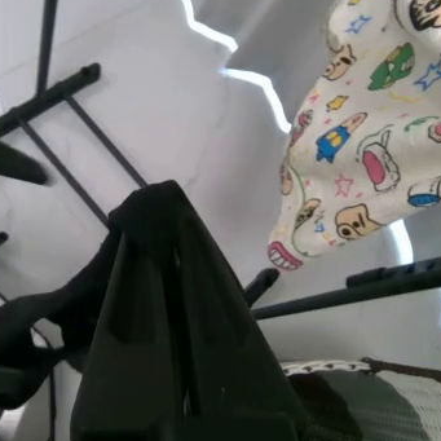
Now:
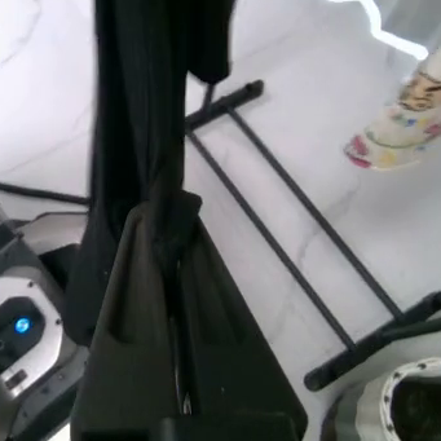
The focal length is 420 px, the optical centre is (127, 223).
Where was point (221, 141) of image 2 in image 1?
[60, 132]
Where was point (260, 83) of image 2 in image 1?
[97, 66]
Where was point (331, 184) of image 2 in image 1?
[172, 172]
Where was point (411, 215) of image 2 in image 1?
[243, 197]
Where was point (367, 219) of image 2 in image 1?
[207, 204]
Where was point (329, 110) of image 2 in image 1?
[165, 95]
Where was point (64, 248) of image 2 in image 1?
out of view
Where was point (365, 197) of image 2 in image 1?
[203, 182]
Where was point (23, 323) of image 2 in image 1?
out of view
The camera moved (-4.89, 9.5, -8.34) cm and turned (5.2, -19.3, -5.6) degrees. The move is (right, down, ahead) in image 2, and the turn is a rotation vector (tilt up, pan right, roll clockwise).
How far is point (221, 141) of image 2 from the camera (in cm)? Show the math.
Same point in image 1: (60, 132)
Lens distortion: small
Corrected for the turn = (60, 132) rotated by (-5.2, 19.3, 5.6) degrees = (210, 172)
Disparity in y = 172 - 141 = 31 px
Pixels from centre = 172 - 223 = -51 px
Depth = (focal length * move down - pixels from centre * move ahead) / disparity = (420 * 9.5 - (-51) * (-8.34)) / 31 = (3990 - 425.34) / 31 = 3564.66 / 31 = 115.0 cm
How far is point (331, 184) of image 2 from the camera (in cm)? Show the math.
Same point in image 1: (172, 172)
Lens distortion: small
Corrected for the turn = (172, 172) rotated by (-5.2, 19.3, 5.6) degrees = (329, 220)
Disparity in y = 220 - 184 = 36 px
Pixels from centre = 220 - 223 = -3 px
Depth = (focal length * move down - pixels from centre * move ahead) / disparity = (420 * 9.5 - (-3) * (-8.34)) / 36 = (3990 - 25.02) / 36 = 3964.98 / 36 = 110.1 cm
